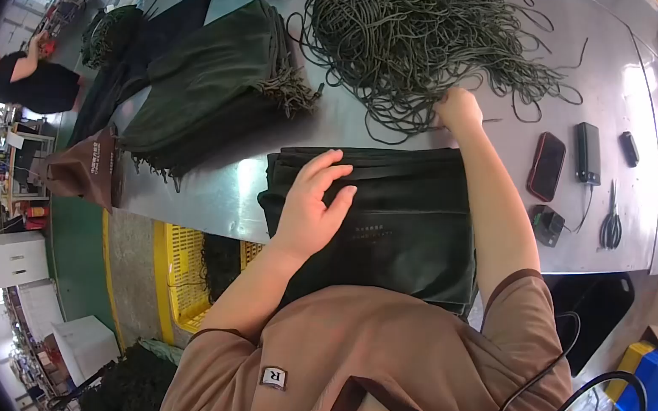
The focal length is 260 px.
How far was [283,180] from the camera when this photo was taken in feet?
1.40

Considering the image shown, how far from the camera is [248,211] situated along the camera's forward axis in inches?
21.87

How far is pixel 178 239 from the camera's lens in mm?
1015

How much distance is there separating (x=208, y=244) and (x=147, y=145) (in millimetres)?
862

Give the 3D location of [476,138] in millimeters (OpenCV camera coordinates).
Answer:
(221, -102, 339)

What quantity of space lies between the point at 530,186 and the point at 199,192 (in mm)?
754

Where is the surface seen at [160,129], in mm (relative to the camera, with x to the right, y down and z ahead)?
(-327, -142, 408)

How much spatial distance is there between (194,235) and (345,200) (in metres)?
1.05

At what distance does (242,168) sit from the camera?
564mm

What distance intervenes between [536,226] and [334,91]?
514 millimetres

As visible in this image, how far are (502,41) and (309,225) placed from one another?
59.9 centimetres

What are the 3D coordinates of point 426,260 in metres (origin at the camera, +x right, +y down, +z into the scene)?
(0.175, 0.100, 0.442)

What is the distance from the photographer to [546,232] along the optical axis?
0.40m

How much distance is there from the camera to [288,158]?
0.42 m

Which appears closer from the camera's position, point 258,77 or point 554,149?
point 258,77

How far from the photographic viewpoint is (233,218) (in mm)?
554

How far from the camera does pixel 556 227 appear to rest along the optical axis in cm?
39.2

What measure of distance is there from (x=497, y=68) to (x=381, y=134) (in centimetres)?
32.4

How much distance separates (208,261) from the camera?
120.4cm
